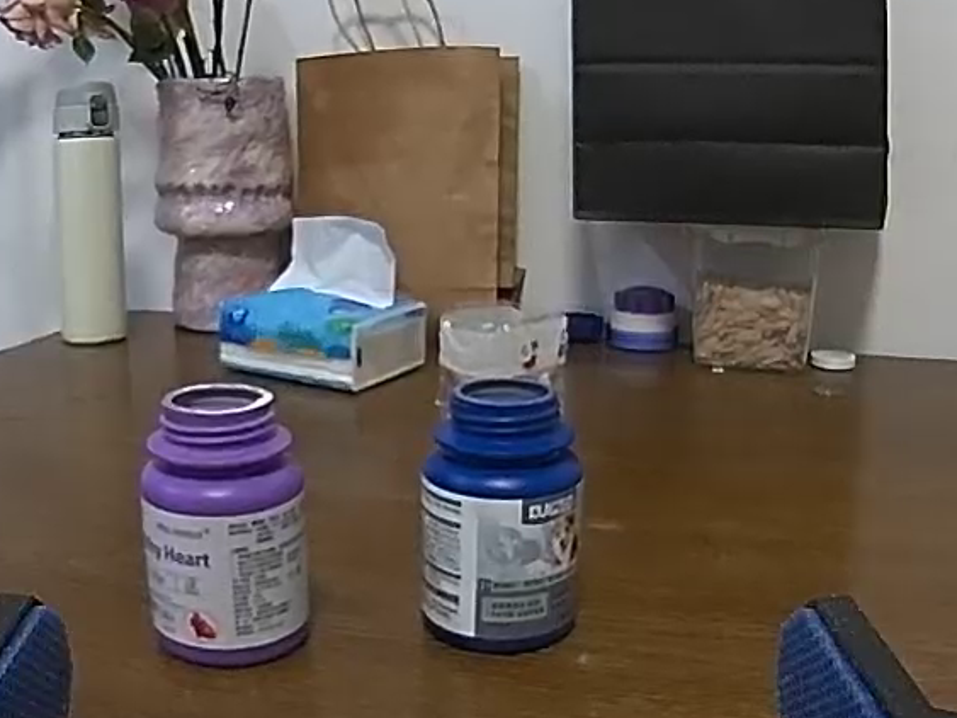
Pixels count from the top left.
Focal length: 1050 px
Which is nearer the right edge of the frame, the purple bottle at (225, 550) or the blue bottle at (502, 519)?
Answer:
the blue bottle
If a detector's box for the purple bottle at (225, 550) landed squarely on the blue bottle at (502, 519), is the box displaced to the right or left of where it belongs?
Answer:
right
